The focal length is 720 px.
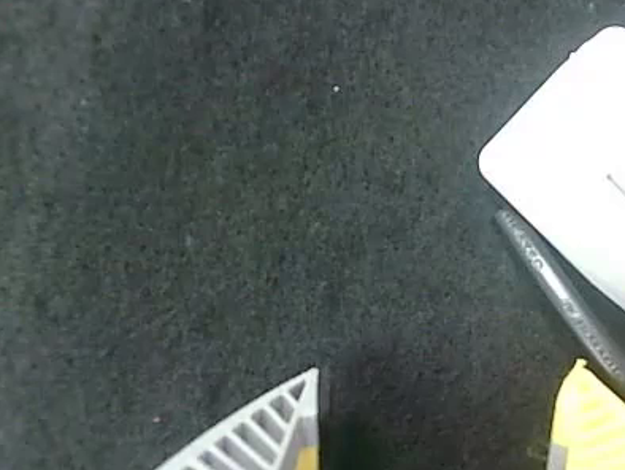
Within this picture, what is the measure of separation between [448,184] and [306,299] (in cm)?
3.4

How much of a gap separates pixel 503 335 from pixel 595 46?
2.04 inches

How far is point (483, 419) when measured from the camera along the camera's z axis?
5.01 inches

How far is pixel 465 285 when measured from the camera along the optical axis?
131mm

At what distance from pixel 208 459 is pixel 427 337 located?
4.9cm

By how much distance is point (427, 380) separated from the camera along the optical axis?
0.128 m

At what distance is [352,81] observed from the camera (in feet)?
0.450

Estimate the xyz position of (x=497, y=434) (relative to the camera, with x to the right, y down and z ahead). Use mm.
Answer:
(33, 36, 127)

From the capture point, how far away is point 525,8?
138 millimetres

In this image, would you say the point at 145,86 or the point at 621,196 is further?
the point at 145,86

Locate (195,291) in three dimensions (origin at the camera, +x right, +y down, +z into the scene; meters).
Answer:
(-0.021, 0.010, 0.132)

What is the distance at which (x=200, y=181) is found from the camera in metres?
0.135

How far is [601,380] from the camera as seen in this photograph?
126 millimetres

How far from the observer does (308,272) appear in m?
0.132

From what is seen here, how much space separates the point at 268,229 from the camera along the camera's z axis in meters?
0.133

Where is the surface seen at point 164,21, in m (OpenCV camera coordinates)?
(-0.027, -0.040, 0.140)

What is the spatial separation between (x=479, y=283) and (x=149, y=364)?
0.202 ft

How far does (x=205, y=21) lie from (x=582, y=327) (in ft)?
0.294

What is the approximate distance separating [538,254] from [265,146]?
5.4 cm
